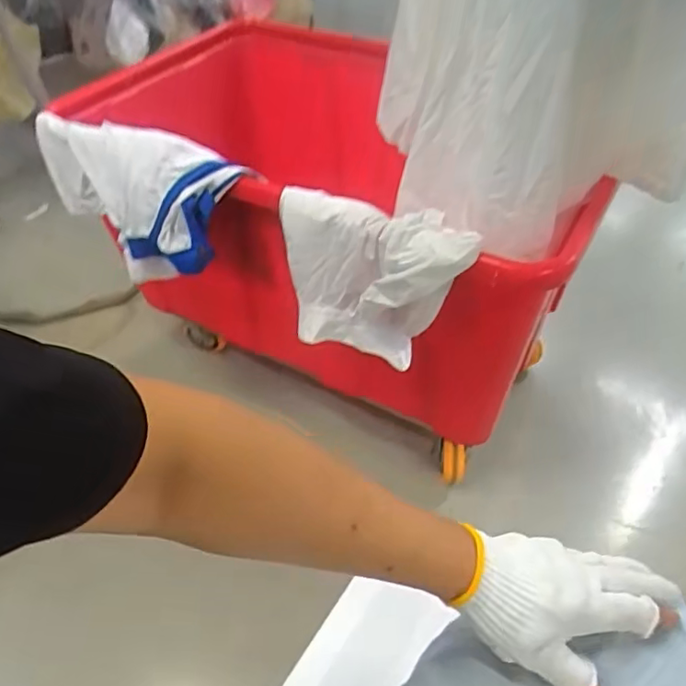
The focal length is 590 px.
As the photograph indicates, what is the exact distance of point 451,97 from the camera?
106.4 centimetres

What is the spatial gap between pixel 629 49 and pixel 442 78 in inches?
11.65

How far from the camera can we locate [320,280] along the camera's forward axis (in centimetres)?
117.8

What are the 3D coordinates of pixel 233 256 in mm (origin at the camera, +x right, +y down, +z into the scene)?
(-248, -196, 1330)

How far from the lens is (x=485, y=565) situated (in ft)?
1.33

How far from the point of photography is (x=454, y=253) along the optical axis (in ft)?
3.12

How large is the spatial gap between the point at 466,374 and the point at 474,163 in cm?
46.3

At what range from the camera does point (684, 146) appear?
1.05m

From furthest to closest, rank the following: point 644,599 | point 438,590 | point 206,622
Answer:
point 206,622, point 644,599, point 438,590

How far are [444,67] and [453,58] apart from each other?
0.03 metres

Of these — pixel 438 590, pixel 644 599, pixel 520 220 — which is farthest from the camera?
pixel 520 220

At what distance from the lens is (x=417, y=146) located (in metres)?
1.19

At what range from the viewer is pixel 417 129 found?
113.8cm

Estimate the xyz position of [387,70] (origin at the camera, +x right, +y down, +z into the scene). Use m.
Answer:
(0.088, -0.541, 1.170)

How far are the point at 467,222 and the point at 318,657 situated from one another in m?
0.76

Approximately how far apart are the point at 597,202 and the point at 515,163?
0.947ft

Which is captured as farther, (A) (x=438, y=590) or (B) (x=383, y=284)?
(B) (x=383, y=284)

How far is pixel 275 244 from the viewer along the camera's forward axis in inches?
48.70

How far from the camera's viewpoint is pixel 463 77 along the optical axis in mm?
1035

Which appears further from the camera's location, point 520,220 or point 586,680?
point 520,220

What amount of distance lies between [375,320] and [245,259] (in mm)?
348

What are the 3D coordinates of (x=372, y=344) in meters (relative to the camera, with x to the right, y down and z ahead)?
(0.062, 0.003, 1.227)

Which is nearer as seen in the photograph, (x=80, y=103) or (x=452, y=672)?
(x=452, y=672)
